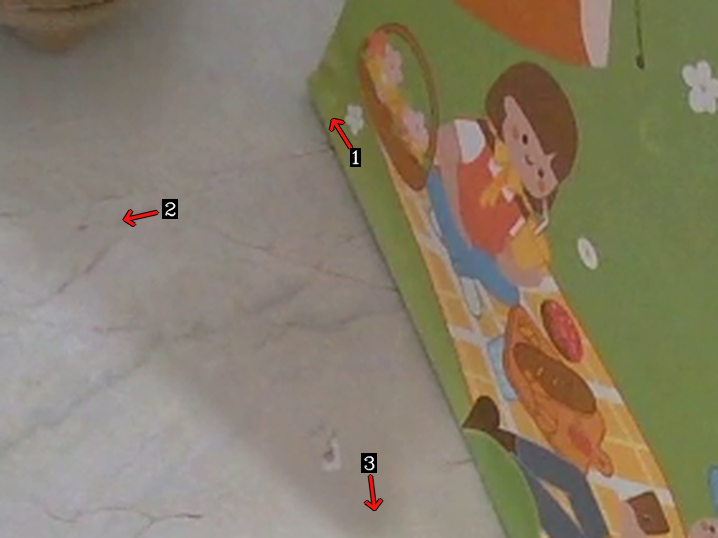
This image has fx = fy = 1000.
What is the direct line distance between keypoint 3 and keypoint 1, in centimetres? Approximately 11.0 cm.
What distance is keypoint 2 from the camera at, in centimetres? 27.1 cm, roughly.
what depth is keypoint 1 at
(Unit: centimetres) 28.8 cm.
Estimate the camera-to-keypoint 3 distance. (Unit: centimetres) Close to 25.8 cm.
